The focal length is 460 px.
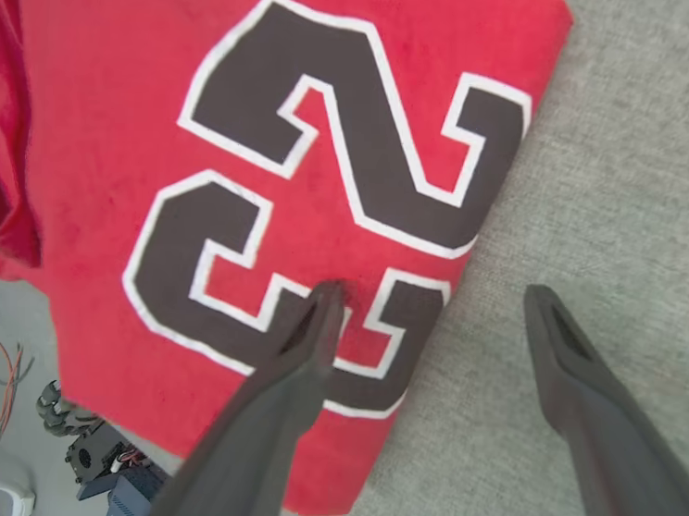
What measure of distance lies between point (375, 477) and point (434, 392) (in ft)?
0.14

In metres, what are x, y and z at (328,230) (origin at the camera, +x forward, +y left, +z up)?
(0.109, 0.004, 0.006)

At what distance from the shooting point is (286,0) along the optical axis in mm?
115

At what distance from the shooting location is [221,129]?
114mm

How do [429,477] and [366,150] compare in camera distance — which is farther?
[429,477]

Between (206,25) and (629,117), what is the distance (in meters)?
0.10

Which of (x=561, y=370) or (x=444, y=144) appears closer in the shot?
(x=561, y=370)

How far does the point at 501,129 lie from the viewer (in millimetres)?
98

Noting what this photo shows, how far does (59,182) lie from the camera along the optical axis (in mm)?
131

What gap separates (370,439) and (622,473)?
78 millimetres

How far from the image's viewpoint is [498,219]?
116mm

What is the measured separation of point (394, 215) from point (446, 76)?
0.03 metres

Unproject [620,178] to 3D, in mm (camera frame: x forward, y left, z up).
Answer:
(100, -65, 19)

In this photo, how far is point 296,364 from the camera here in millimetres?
85

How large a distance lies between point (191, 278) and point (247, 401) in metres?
0.05

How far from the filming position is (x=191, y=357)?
0.12 meters

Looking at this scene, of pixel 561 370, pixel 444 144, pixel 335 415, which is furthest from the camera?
pixel 335 415

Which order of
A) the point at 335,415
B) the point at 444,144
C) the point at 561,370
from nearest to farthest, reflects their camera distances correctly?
1. the point at 561,370
2. the point at 444,144
3. the point at 335,415

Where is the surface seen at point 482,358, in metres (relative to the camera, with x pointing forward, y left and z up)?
(0.124, -0.039, -0.028)

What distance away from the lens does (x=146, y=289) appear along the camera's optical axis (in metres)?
0.12

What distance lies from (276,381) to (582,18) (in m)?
0.11

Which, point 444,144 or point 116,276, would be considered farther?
point 116,276

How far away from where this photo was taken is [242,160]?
0.370ft
